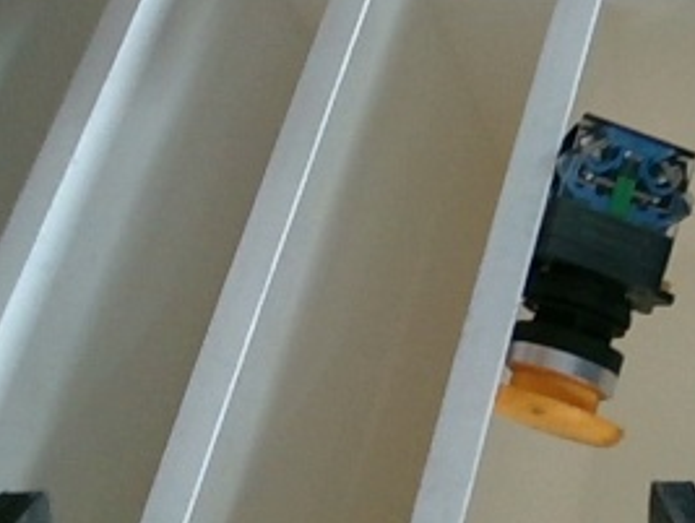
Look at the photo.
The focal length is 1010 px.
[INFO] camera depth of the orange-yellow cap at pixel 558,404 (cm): 24.5
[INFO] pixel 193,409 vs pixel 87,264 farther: pixel 87,264
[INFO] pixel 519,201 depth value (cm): 25.1
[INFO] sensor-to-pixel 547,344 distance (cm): 24.6
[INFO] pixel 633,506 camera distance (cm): 24.6
